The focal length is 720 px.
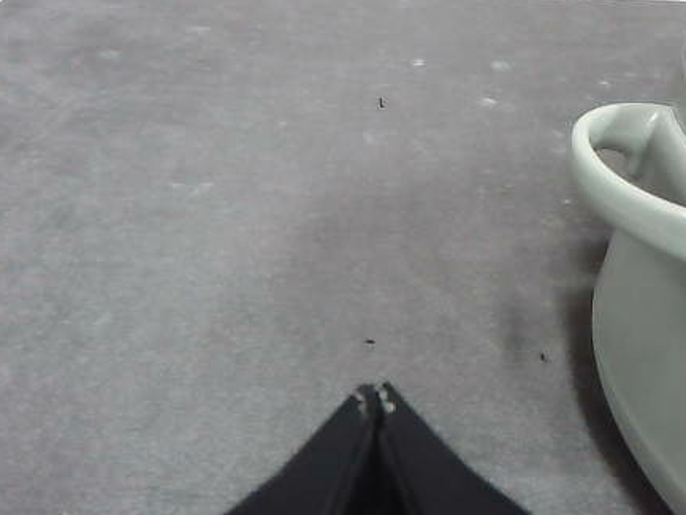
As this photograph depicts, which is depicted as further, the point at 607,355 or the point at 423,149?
the point at 423,149

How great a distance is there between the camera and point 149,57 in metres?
0.553

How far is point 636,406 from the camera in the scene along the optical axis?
231 millimetres

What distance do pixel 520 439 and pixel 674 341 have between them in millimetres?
73

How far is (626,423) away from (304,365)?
12.3 centimetres

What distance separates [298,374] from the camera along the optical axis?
28.6 cm

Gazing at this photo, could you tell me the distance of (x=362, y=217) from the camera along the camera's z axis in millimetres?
380

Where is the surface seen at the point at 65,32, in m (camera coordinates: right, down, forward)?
(-0.223, -0.182, 0.595)

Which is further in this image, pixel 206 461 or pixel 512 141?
pixel 512 141

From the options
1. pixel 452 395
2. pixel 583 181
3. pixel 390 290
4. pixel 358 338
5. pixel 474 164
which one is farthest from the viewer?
pixel 474 164

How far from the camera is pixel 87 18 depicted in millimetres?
622

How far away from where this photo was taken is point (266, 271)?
340 mm

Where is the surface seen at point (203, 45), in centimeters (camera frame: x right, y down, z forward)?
(-11.0, -16.8, 57.7)

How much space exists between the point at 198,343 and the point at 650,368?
0.175 metres

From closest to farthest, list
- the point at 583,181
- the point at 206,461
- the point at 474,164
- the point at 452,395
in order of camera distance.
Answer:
the point at 583,181 → the point at 206,461 → the point at 452,395 → the point at 474,164

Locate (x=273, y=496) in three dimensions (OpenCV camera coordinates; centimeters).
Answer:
(-0.9, 3.0, 8.9)

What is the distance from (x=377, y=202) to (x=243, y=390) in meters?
0.150

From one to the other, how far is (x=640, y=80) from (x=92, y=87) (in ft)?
1.304

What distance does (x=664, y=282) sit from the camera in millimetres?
213

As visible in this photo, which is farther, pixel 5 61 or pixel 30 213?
pixel 5 61

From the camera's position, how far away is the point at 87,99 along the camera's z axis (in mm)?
492

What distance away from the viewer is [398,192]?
0.401 m

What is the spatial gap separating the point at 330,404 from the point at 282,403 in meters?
0.018
